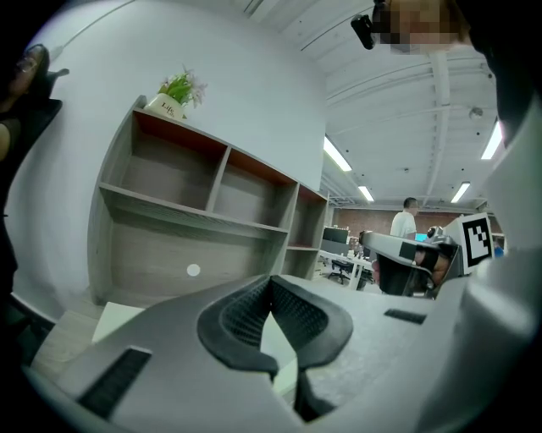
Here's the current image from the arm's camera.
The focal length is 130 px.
The surface at (330,169) or the surface at (262,141): which one is nearer the camera? Use a full sentence.
Answer:
The nearer to the camera, of the surface at (330,169) and the surface at (262,141), is the surface at (262,141).
How far away does the surface at (357,153) sit from the point where this was shot? Use a full sentence.
Answer:
From where the picture was taken, the surface at (357,153) is about 2.418 meters away.
Am I right that the surface at (335,246) is closer to the camera than the surface at (298,173), or not?
Answer:
no
What's farther from the viewpoint: the surface at (217,110) or the surface at (302,121)? Use a full sentence.
Answer:
Given the surface at (217,110) and the surface at (302,121), the farther one from the lens is the surface at (302,121).
Not the pixel distance, the real one: how far is the surface at (330,169) from the surface at (298,173)? Reply in plain English.
Answer:
Straight-line distance, the surface at (330,169) to the surface at (298,173): 3.167 meters.
